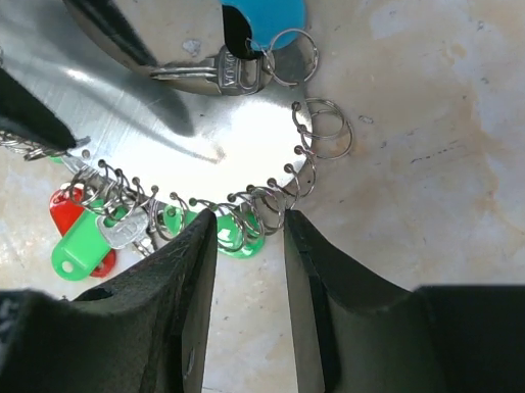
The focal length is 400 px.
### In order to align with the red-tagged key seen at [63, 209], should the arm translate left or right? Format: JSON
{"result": "left"}

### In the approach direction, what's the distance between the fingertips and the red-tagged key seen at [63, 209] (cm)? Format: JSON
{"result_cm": 3.1}

